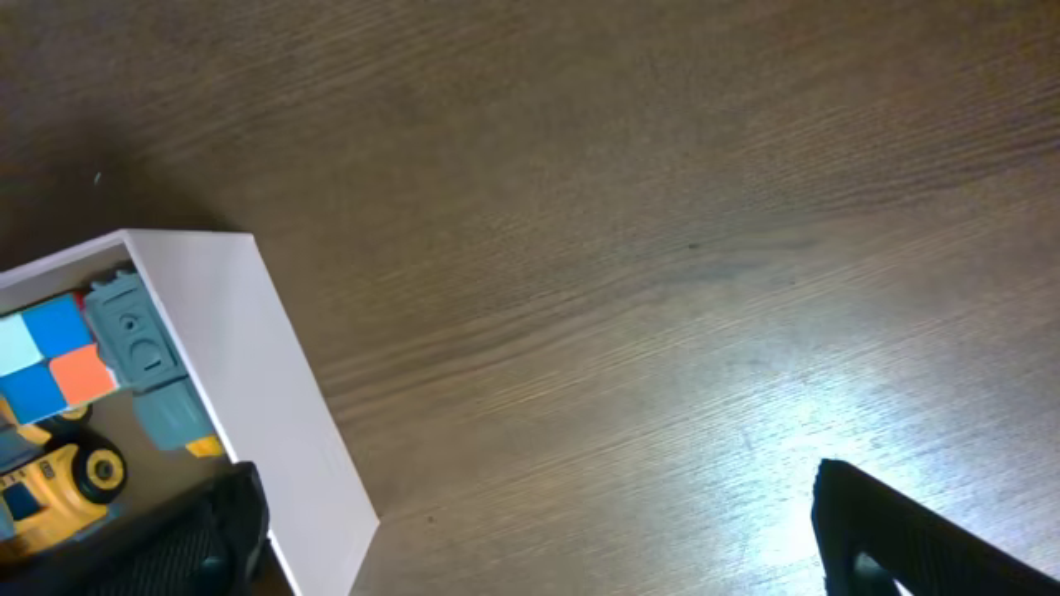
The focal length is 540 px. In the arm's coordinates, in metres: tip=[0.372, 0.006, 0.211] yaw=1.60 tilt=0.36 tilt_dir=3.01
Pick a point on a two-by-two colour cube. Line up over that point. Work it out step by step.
Two-by-two colour cube: at (57, 374)
Spot straight below the gripper: (505, 327)
Error right in the picture ≈ -0.214 m
Error up in the picture ≈ -0.015 m
Picture right, in the arm's axes = (cos(yaw), sin(yaw)) = (cos(1.60), sin(1.60)) = (-0.029, 1.000)
Picture up, in the arm's axes = (-sin(yaw), cos(yaw)) = (-1.000, -0.029)
Move = error right * picture right + error up * picture up = -0.214 * (-0.029, 1.000) + (-0.015) * (-1.000, -0.029) = (0.021, -0.214) m
Goal = tip + move = (0.372, 0.006) + (0.021, -0.214) = (0.393, -0.208) m
Distance to move = sqrt(0.021^2 + (-0.214)^2) = 0.215 m
Lined up before the move (within 0.02 m)? 0.215 >= 0.02, so no
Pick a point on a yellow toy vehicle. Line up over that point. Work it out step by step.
Yellow toy vehicle: at (60, 487)
Spot straight below the gripper: (505, 327)
Error right in the picture ≈ -0.228 m
Error up in the picture ≈ -0.076 m
Picture right, in the arm's axes = (cos(yaw), sin(yaw)) = (cos(1.60), sin(1.60)) = (-0.029, 1.000)
Picture up, in the arm's axes = (-sin(yaw), cos(yaw)) = (-1.000, -0.029)
Move = error right * picture right + error up * picture up = -0.228 * (-0.029, 1.000) + (-0.076) * (-1.000, -0.029) = (0.083, -0.226) m
Goal = tip + move = (0.372, 0.006) + (0.083, -0.226) = (0.455, -0.220) m
Distance to move = sqrt(0.083^2 + (-0.226)^2) = 0.241 m
Lined up before the move (within 0.02 m)? 0.241 >= 0.02, so no
